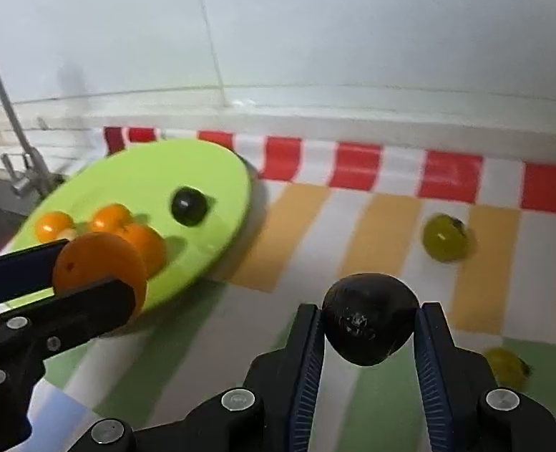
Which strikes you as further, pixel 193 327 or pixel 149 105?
pixel 149 105

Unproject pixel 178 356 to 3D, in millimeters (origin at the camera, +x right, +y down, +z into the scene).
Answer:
(-60, 75, 245)

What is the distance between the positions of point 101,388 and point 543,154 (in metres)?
0.332

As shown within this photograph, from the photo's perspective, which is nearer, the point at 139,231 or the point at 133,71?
the point at 139,231

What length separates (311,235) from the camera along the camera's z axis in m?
0.299

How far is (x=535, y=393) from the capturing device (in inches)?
6.88

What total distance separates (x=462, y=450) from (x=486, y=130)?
0.272 m

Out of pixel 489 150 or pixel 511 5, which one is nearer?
pixel 511 5

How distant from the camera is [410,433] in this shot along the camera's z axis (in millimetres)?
181

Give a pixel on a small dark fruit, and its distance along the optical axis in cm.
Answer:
(370, 318), 11.4 cm

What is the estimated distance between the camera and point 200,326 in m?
0.259

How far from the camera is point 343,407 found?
0.200 metres

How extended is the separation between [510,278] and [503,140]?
0.357 ft

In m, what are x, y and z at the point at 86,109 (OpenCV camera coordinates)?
(-0.232, -0.130, 0.477)

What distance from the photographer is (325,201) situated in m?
0.323

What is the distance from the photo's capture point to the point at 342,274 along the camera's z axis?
266mm

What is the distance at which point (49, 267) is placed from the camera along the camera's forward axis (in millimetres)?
177

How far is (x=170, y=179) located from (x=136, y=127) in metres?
0.101
